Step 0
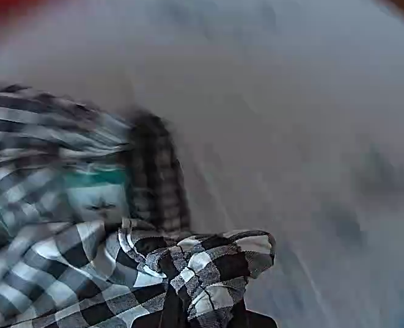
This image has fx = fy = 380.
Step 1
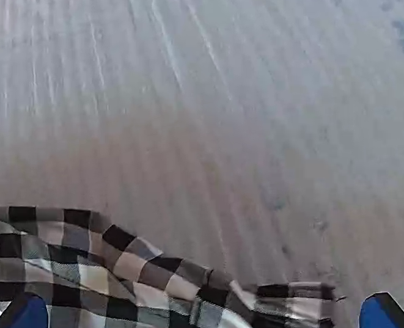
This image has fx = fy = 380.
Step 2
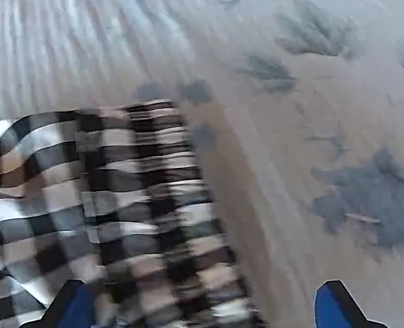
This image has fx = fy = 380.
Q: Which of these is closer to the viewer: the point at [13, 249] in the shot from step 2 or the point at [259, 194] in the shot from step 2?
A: Should be the point at [13, 249] in the shot from step 2.
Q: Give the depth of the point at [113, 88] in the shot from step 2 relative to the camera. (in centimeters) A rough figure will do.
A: About 22 cm from the camera.
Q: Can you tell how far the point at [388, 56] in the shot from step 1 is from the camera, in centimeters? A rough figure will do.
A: It's 16 cm away.
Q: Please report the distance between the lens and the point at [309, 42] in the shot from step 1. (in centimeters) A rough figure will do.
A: Approximately 17 cm.
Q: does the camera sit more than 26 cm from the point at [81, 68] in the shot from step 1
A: no
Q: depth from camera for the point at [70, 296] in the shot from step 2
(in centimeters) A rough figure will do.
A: Approximately 9 cm.
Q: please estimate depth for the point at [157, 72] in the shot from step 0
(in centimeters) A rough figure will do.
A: About 36 cm.
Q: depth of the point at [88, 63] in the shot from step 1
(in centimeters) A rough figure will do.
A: Its depth is about 18 cm.
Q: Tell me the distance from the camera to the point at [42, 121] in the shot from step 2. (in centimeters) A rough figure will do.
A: 14 cm or so.
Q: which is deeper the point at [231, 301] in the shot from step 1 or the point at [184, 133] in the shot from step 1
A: The point at [184, 133] in the shot from step 1 is the farther one.
